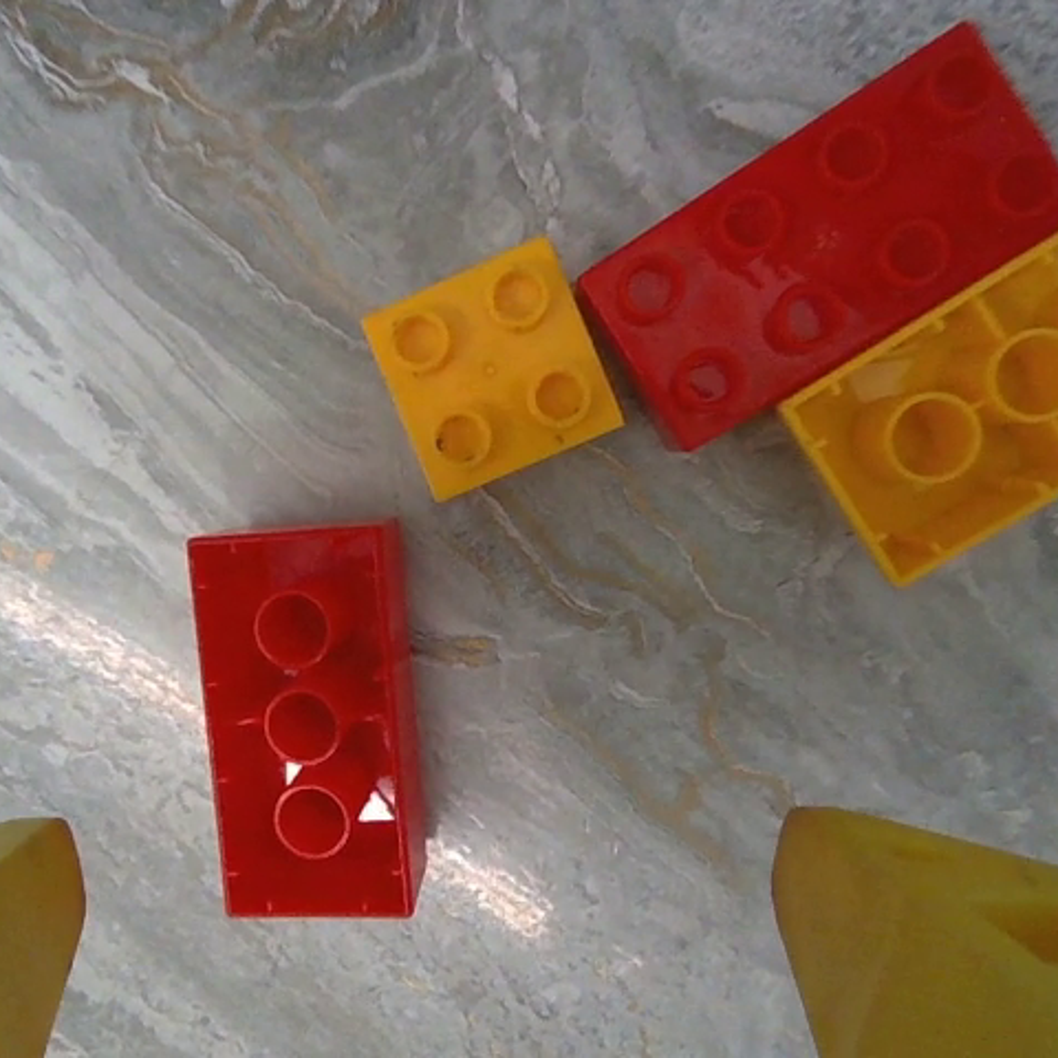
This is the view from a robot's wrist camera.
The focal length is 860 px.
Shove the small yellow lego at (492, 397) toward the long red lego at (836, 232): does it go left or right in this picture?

right

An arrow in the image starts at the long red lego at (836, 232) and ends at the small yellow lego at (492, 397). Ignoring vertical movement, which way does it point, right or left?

left

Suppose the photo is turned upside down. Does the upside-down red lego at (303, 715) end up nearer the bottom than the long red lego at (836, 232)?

no

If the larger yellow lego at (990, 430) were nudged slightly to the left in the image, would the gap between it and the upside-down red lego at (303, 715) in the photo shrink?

yes

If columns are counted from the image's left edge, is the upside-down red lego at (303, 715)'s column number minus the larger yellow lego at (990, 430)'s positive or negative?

negative

